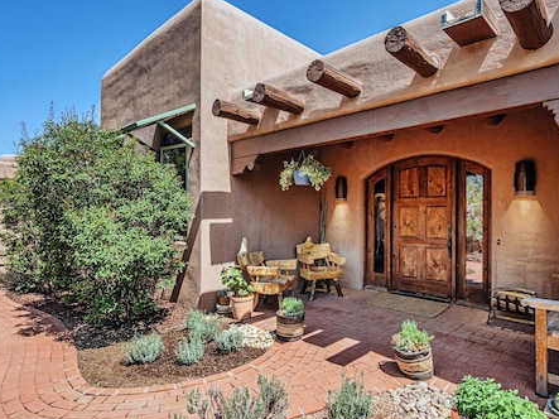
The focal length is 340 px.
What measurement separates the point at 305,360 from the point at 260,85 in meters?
3.48

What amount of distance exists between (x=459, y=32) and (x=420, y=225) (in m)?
3.89

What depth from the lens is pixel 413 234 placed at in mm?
6567

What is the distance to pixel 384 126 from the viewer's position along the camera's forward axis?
424 centimetres

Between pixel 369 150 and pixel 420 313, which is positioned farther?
pixel 369 150

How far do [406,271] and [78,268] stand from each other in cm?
584

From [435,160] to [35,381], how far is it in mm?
6734

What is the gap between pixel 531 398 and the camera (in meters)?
3.04

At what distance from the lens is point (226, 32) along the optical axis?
6128mm

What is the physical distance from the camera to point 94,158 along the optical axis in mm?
5267

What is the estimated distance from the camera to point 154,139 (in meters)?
7.19

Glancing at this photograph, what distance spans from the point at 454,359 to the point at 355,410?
192 centimetres

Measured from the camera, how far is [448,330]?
4789 millimetres

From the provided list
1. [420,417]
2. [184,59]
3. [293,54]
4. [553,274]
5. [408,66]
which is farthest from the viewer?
[293,54]

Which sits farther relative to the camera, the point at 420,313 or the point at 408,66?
the point at 420,313

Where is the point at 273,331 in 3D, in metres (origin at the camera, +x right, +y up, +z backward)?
(-0.10, -1.73, -4.74)

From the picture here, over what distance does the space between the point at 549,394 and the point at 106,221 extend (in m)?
5.20

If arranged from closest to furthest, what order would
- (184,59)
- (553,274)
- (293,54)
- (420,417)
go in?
(420,417), (553,274), (184,59), (293,54)

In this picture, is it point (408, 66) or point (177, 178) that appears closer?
point (408, 66)

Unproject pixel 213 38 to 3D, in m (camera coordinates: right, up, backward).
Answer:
(-1.17, 3.00, -5.92)

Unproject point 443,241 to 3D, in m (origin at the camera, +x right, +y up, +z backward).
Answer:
(2.95, -0.58, -6.21)

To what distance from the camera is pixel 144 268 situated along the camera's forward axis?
4.75 meters

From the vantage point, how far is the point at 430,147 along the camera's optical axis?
6.16 meters
